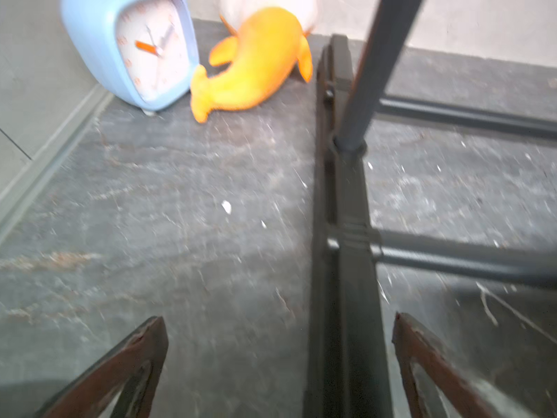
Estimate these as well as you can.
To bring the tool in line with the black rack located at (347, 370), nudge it right.
